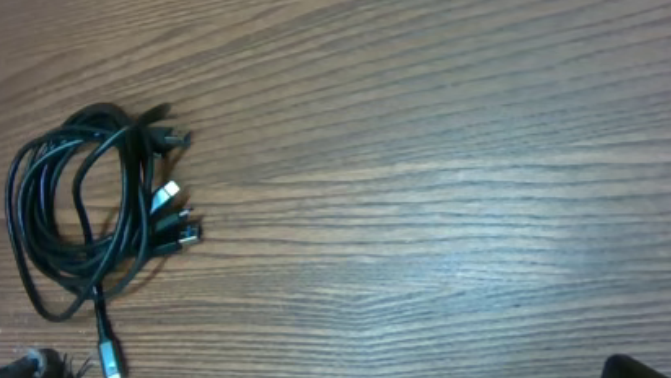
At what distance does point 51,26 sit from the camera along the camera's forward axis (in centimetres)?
41.0

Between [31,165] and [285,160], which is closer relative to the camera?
[285,160]

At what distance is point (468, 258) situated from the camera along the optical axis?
281 millimetres

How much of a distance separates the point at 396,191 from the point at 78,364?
228 mm

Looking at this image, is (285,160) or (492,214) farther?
(285,160)

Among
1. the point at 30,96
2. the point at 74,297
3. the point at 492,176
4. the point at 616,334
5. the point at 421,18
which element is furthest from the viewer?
the point at 30,96

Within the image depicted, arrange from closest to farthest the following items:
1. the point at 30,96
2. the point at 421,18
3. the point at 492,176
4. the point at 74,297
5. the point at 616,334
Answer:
the point at 616,334, the point at 492,176, the point at 421,18, the point at 74,297, the point at 30,96

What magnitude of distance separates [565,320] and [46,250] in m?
0.32

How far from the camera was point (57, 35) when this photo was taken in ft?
1.33

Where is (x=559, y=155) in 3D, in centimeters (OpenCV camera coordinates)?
(11.9, -1.8, 27.9)

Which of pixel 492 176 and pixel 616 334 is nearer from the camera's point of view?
pixel 616 334

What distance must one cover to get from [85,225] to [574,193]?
0.30m

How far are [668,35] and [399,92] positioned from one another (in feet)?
0.48

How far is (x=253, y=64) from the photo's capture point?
348 mm

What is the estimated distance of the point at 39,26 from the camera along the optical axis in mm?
414

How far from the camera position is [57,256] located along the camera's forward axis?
34.6 cm

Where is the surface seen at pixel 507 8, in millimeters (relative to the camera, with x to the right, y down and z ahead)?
(101, -105, 306)

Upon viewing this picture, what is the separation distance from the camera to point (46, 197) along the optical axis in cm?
36.7

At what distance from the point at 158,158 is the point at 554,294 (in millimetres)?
255

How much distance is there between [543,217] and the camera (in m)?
0.27

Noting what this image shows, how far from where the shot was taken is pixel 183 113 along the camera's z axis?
355mm

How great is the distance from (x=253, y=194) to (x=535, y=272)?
16.8cm

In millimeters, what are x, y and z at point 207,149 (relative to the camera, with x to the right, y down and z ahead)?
(-82, -26, 344)
